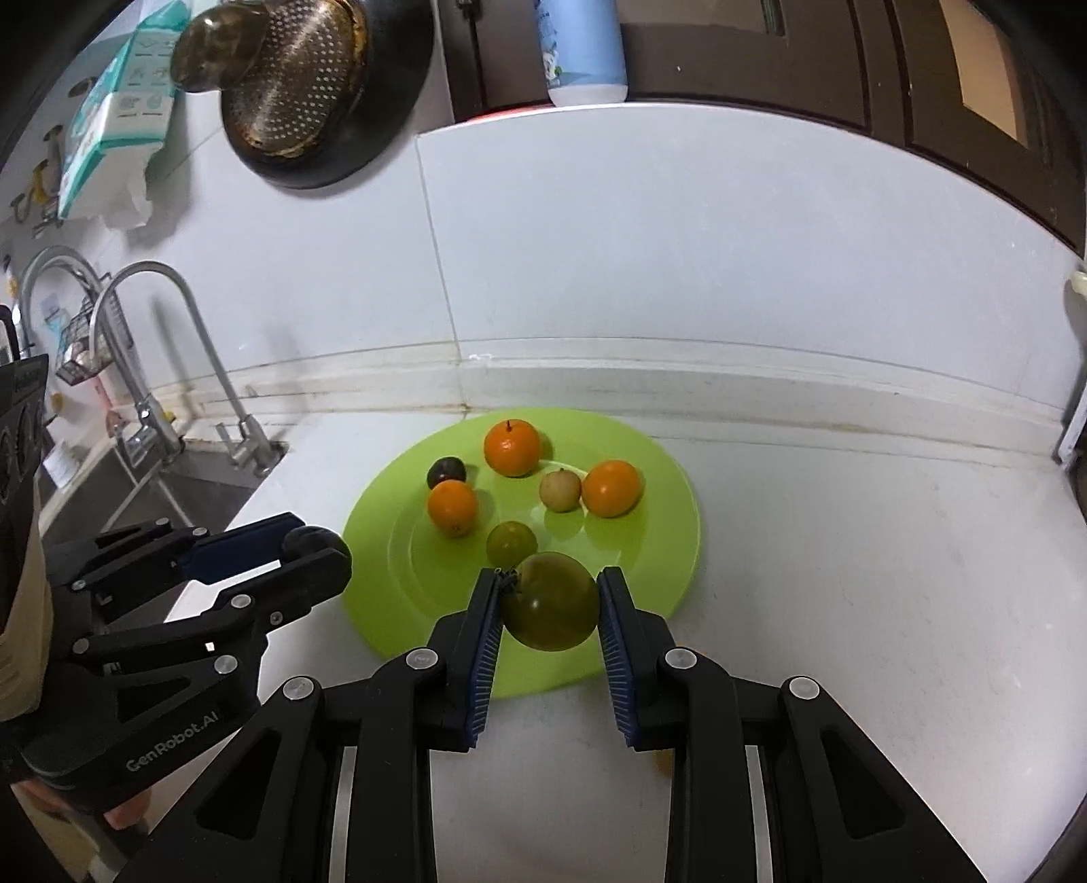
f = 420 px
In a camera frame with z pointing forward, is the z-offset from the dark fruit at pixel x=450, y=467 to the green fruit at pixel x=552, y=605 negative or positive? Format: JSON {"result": "negative"}
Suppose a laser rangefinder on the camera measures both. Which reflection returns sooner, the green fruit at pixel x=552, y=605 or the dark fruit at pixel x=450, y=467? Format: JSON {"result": "the green fruit"}
